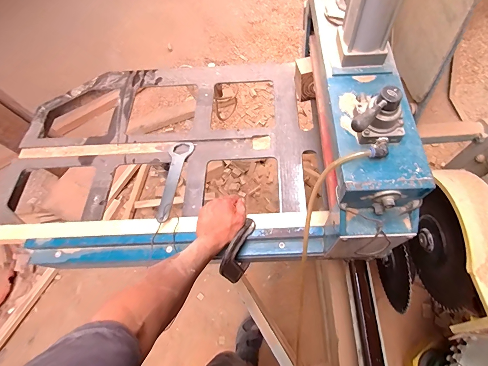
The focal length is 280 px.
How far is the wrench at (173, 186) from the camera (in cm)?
69.8
